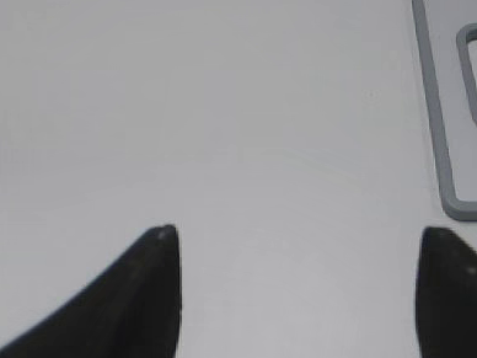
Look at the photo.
[request] Advance the TCP 50 cm along its approach direction: would it remain short of the board at x=429, y=103? Reply YES or NO.
[reply] NO
[request] How far left or right should I steer the arm to line up with the board at x=429, y=103 (centimetres)?
[reply] 9.7 right
